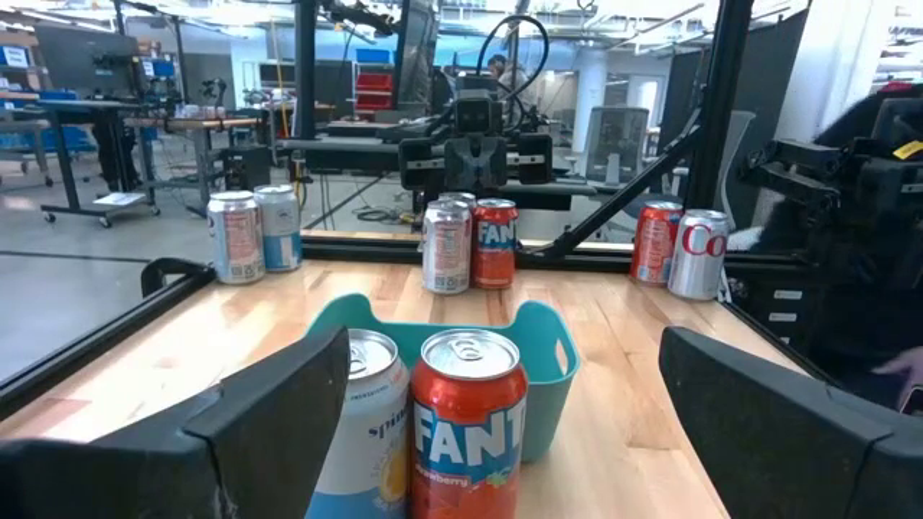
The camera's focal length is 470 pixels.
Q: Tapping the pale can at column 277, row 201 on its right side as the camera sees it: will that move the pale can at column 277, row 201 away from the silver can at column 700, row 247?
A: yes
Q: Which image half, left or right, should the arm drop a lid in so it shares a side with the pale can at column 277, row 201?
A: left
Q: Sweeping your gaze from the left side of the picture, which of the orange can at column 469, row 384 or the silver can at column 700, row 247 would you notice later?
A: the silver can
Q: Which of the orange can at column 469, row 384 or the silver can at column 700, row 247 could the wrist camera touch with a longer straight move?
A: the silver can
